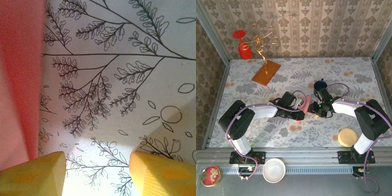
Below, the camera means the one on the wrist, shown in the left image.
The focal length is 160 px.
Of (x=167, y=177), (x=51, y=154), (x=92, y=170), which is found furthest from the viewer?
(x=92, y=170)

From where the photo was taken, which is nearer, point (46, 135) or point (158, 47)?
point (158, 47)

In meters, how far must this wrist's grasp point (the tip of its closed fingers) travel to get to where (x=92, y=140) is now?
0.013

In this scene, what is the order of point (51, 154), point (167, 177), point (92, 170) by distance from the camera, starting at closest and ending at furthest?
point (167, 177)
point (51, 154)
point (92, 170)

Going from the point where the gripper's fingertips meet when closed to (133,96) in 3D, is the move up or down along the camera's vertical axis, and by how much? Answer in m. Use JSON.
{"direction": "up", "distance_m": 0.036}

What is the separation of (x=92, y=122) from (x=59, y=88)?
0.030 meters

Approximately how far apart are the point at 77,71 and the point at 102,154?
5.4 cm

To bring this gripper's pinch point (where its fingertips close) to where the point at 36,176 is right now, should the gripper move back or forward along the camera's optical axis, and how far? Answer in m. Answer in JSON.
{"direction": "back", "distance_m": 0.029}

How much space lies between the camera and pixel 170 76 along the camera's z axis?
0.223ft

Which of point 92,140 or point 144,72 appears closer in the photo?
point 144,72

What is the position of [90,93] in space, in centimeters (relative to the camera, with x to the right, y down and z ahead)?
(-0.4, -0.3, 9.1)

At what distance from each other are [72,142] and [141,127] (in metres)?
0.053

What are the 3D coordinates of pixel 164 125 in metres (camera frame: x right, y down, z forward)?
(0.032, 0.013, 0.076)

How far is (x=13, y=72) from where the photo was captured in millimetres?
104

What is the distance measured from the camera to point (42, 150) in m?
0.134

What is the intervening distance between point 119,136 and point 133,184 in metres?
0.034

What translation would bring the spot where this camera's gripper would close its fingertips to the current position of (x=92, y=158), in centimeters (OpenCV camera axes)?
(-0.5, 0.6, 1.4)

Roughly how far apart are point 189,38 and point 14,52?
95 millimetres

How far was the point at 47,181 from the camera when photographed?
0.207ft

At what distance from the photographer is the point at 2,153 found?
0.120 m

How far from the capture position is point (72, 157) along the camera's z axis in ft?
0.384

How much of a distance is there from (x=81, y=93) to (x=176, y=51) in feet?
0.177

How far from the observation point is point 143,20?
2.60 inches

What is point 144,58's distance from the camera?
0.232 feet

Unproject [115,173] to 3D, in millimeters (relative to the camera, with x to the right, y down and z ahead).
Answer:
(11, 49, 102)

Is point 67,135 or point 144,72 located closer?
point 144,72

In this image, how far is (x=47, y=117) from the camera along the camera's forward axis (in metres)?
0.117
